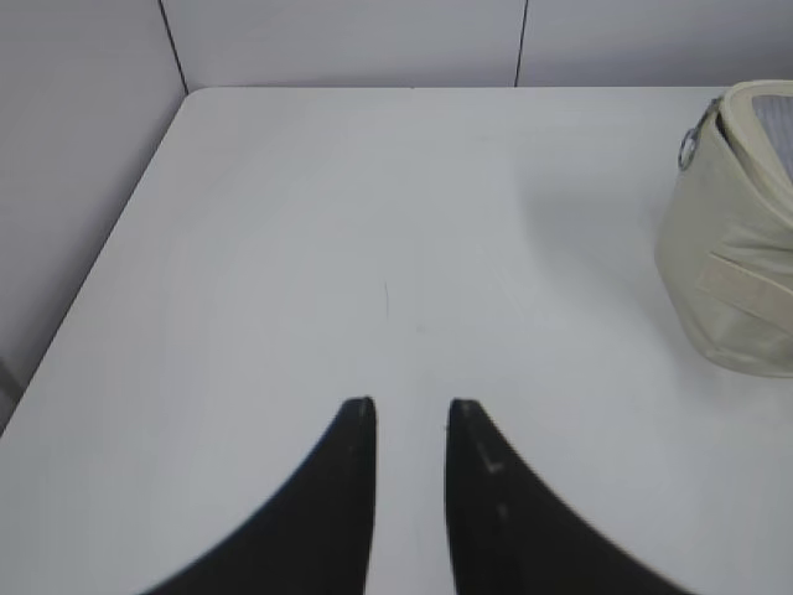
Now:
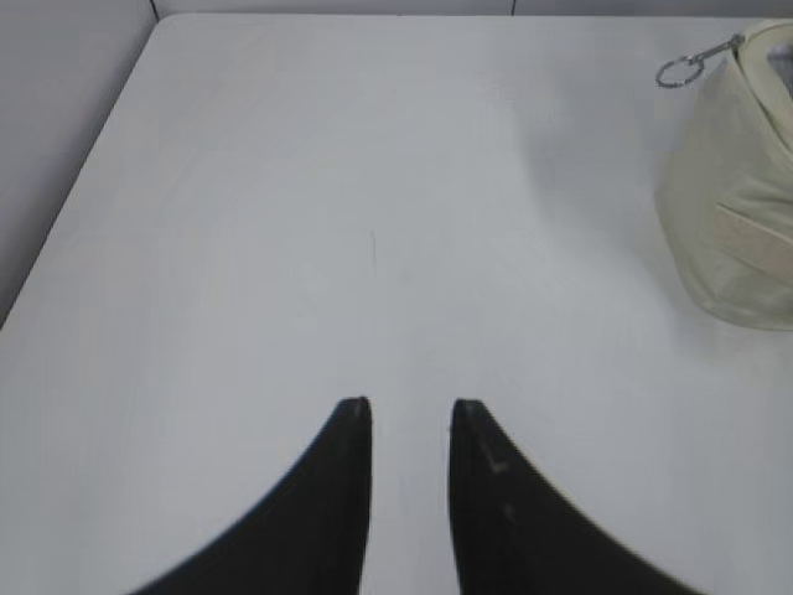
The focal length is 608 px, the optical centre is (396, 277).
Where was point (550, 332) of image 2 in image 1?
[554, 378]
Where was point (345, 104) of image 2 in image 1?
[357, 167]
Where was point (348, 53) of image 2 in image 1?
[362, 122]
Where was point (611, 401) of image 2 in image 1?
[615, 444]
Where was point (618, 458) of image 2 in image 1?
[623, 500]
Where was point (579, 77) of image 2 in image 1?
[578, 142]
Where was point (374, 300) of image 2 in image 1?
[383, 347]
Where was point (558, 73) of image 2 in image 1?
[558, 139]
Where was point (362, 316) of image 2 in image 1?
[371, 362]
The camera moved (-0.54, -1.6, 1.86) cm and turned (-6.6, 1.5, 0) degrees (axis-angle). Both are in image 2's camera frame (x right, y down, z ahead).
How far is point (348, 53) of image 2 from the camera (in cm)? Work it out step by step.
Match in image 1: (362, 122)
Lens distortion: small
Without the rotation = (362, 122) rotated by (6.6, -1.5, 0) degrees = (344, 44)
Parallax in y = 44 − 53 = -9 px, too small to triangulate
Estimated depth ≈ 58.9 cm
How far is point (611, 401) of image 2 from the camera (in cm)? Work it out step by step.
Match in image 1: (615, 444)
Lens distortion: small
Without the rotation = (615, 444) rotated by (6.6, -1.5, 0) degrees = (592, 370)
Parallax in y = 370 − 401 = -31 px
Pixels from centre = 370 − 277 = 93 px
Depth = (focal length × move down − pixels from centre × move ahead) / parallax = (608 × (-1.6) − 93 × 1.86) / (-31) = (-972.8 − 172.98) / (-31) = -1145.78 / (-31) = 37.0 cm
